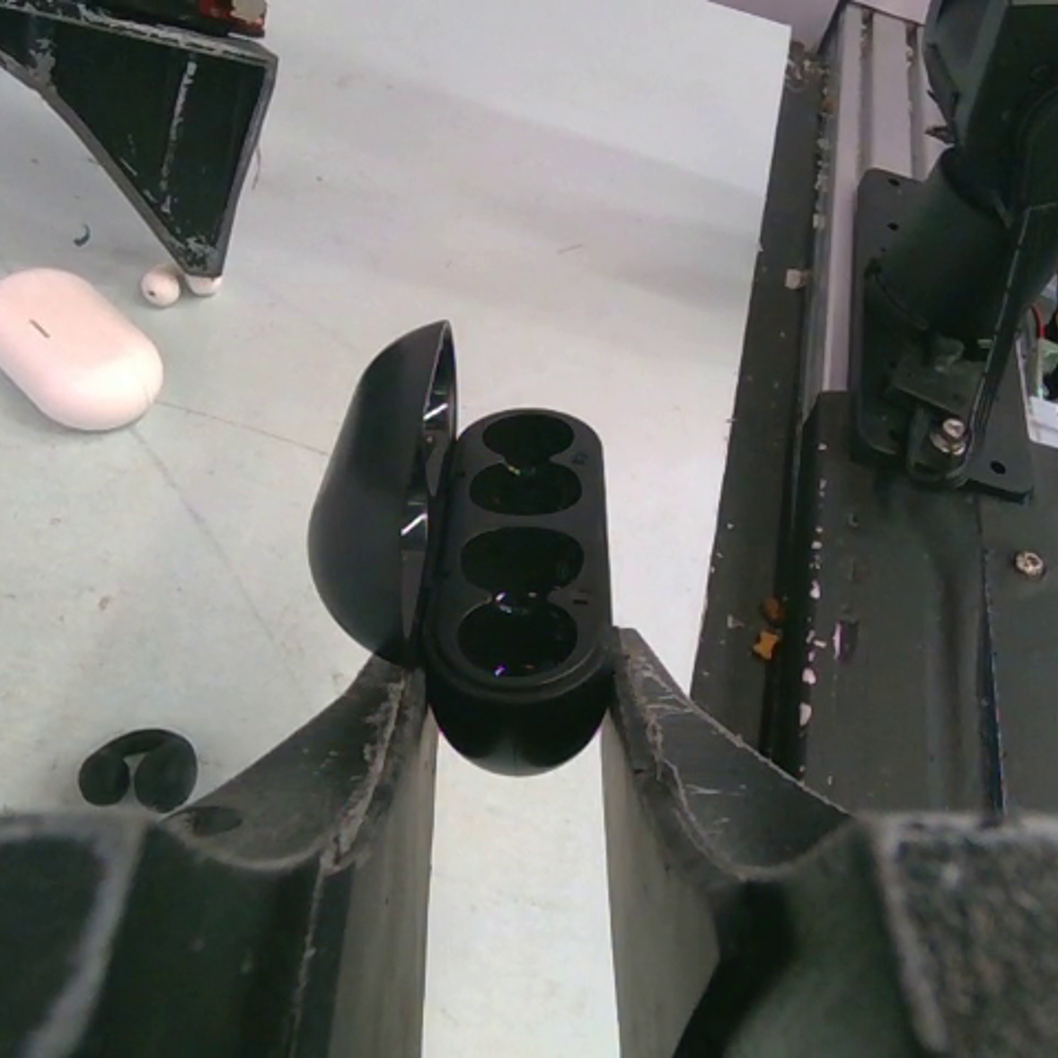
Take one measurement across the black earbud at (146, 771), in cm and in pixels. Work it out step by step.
Physical size ≈ 2.8 cm
Opposite edges: (80, 771), (197, 771)
Size in the image = 197 − 80 = 117 px
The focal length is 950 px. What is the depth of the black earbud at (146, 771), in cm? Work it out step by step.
Distance from the camera = focal length × physical size / size in the image = 950 × 2.8 / 117 = 22.7 cm
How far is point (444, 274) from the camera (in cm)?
37.6
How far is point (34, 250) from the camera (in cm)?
34.1
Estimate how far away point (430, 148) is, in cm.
42.7
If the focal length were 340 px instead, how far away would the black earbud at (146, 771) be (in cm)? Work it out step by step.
Distance from the camera = focal length × physical size / size in the image = 340 × 2.8 / 117 = 8.1 cm
